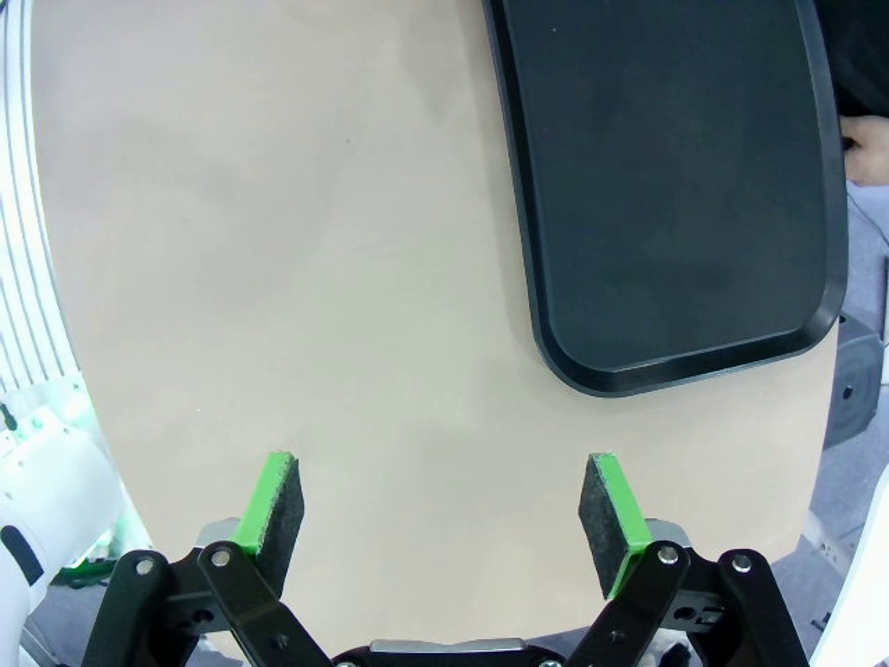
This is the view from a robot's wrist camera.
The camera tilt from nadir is 16°.
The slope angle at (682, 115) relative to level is 0°.
